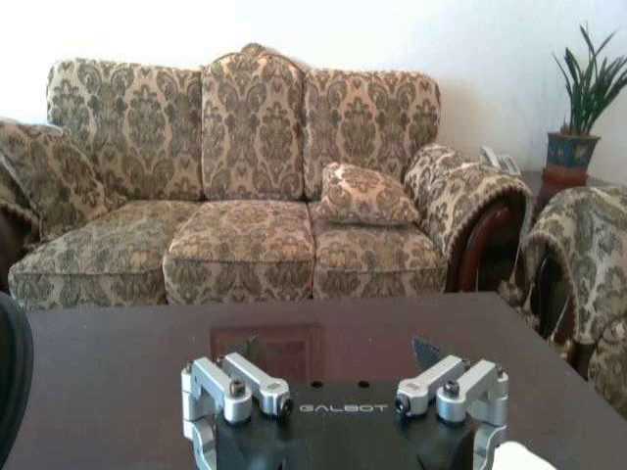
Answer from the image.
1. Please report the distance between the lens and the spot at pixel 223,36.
1.82 m
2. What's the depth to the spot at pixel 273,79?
1.64 m
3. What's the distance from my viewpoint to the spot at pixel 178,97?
1.62 m
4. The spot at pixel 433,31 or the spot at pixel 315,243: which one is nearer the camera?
The spot at pixel 315,243
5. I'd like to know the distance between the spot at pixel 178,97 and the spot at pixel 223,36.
0.42 m
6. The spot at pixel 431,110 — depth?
1.71 m
